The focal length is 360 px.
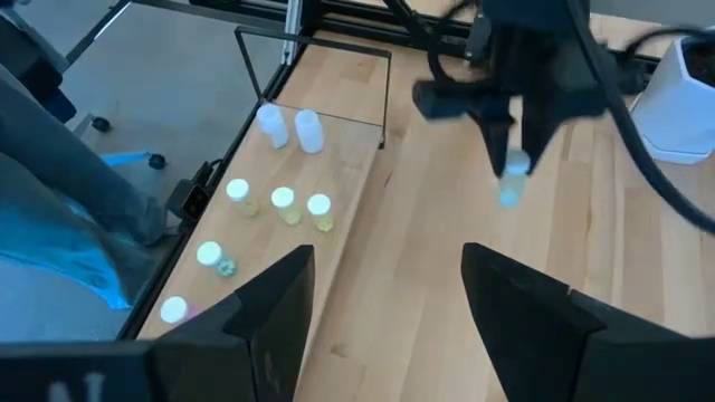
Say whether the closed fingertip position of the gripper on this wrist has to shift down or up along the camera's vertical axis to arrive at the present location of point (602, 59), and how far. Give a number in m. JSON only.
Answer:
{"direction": "up", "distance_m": 0.106}

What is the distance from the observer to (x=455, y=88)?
282mm

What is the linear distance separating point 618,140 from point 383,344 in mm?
481

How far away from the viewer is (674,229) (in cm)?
48.9

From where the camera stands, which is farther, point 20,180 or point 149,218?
point 149,218

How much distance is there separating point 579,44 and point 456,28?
487mm

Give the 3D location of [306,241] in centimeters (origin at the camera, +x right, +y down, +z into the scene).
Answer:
(-6.3, 5.5, 46.2)

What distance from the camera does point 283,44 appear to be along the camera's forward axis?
2.221 feet

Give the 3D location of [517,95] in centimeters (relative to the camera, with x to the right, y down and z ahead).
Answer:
(13.0, -8.3, 28.6)

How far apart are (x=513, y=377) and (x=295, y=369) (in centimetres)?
5.0

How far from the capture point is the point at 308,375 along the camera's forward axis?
0.430 metres

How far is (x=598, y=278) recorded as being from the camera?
1.527ft

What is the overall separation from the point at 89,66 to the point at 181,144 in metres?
0.871

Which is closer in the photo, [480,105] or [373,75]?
[480,105]

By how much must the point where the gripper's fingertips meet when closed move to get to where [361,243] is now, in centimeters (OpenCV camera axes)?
(-0.3, 4.4, 39.6)

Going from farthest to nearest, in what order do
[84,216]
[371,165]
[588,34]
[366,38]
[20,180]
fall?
[84,216]
[20,180]
[366,38]
[371,165]
[588,34]

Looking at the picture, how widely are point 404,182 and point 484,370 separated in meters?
0.270

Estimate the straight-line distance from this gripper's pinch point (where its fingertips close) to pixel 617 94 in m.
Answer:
0.208

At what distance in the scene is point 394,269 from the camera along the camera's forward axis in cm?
48.5

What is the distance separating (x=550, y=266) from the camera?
0.476 m

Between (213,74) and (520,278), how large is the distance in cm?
210.9

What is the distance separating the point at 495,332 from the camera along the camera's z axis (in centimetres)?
8.6

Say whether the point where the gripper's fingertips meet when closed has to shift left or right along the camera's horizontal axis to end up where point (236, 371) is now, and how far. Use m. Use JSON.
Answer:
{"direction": "left", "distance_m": 0.028}

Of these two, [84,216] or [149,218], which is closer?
[84,216]

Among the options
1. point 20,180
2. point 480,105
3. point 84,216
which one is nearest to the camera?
point 480,105

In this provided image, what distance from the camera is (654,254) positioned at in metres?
0.476

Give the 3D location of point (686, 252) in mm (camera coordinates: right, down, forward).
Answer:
(442, 72, 474)
